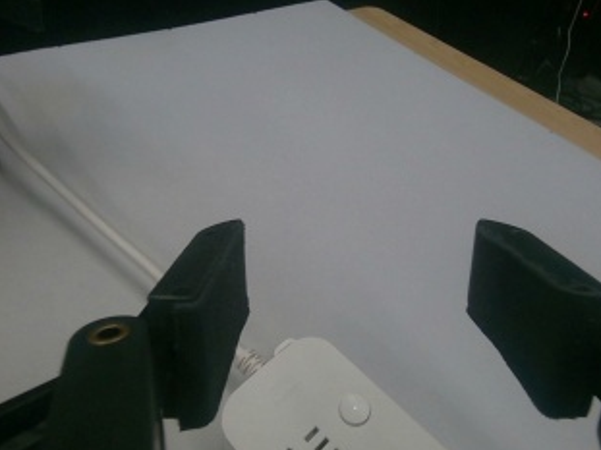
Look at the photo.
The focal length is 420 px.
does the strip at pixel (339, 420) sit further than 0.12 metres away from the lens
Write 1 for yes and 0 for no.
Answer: 1
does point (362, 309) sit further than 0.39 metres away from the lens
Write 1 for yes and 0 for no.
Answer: 0
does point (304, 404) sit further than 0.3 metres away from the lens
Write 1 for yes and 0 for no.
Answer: 0
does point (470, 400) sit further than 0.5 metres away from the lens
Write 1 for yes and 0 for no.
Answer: 0
